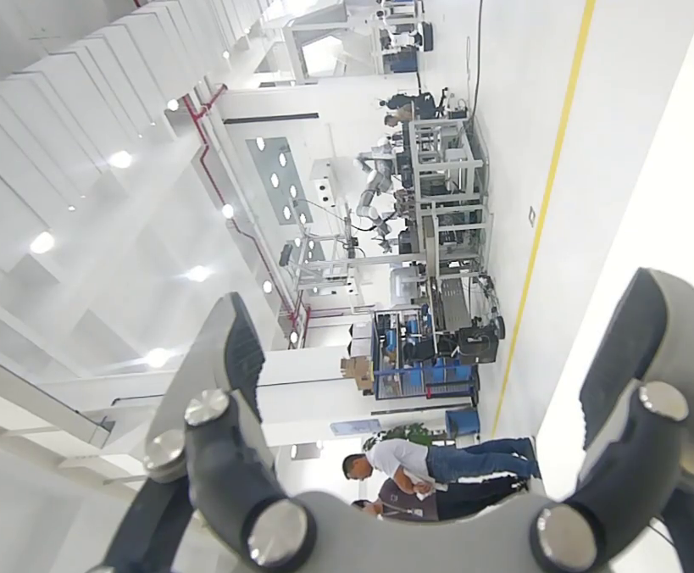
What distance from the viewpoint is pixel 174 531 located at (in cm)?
8.4

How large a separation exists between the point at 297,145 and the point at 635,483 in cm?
635.4

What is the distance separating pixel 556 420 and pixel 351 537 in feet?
2.331

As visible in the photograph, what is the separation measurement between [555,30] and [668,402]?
2.465 meters

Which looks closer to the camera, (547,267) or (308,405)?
(547,267)

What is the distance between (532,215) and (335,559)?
2803 mm

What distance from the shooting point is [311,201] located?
6.225m

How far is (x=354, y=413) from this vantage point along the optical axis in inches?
194.66

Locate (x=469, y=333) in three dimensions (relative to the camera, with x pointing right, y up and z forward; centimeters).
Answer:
(139.1, -51.7, 403.9)

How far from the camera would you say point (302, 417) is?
16.638 feet

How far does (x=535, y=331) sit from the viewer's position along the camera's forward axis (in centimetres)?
261.7

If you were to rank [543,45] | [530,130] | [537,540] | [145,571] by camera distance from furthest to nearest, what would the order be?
1. [530,130]
2. [543,45]
3. [145,571]
4. [537,540]

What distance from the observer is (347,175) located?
19.592 feet

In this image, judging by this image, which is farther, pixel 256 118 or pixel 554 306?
pixel 256 118

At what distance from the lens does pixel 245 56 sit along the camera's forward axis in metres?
5.902

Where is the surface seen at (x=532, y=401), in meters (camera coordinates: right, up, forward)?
(1.519, -0.936, 2.860)

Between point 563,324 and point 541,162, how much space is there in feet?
3.411

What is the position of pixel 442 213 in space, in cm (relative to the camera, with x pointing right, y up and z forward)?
(109.8, 82.5, 407.0)

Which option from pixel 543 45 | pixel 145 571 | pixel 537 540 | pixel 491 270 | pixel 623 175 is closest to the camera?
pixel 537 540

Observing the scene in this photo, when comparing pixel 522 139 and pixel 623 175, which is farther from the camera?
pixel 522 139

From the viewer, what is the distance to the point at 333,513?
64mm

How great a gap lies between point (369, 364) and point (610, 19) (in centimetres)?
402.5

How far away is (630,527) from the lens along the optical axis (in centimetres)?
5.4
